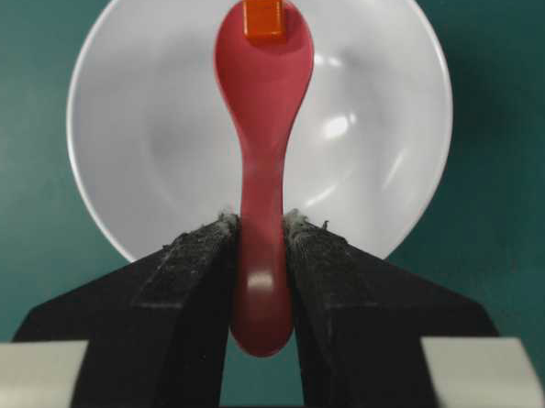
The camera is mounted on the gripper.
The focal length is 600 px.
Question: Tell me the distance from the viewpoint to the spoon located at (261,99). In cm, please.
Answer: The depth is 17.3 cm.

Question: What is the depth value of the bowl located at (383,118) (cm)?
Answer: 27.0 cm, roughly.

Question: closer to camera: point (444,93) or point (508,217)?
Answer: Point (444,93) is closest.

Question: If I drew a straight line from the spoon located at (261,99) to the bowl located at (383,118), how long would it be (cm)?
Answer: Looks like 11.2 cm.

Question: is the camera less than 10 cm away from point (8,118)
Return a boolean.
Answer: false

